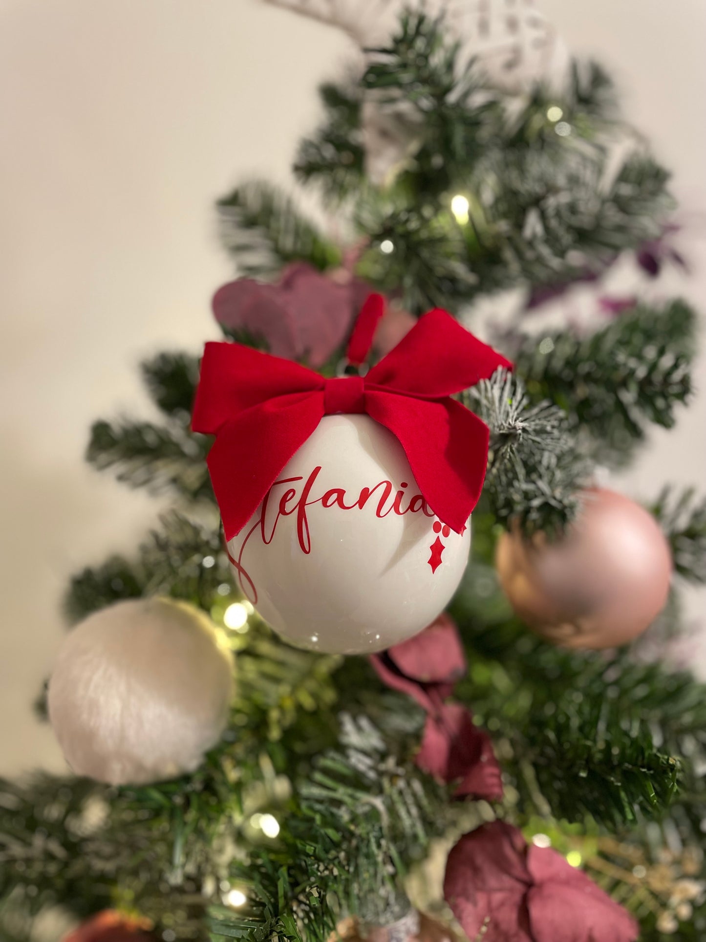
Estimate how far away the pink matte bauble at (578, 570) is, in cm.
36.9
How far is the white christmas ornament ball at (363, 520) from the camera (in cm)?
26.9
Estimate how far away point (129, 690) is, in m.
0.340
